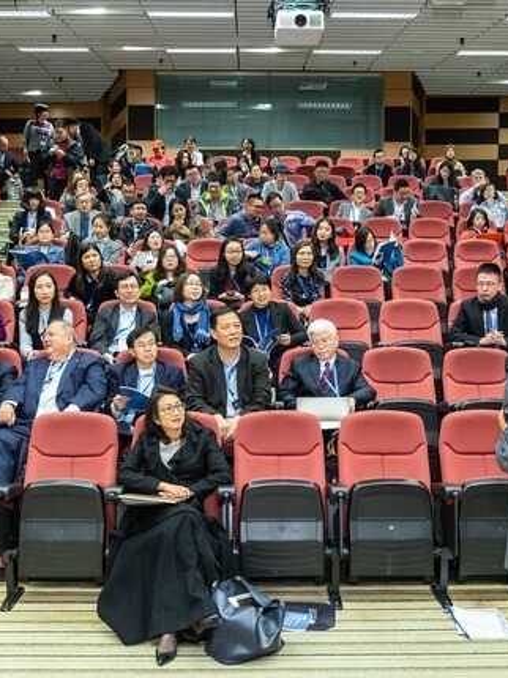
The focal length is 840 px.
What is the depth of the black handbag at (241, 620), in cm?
306.8
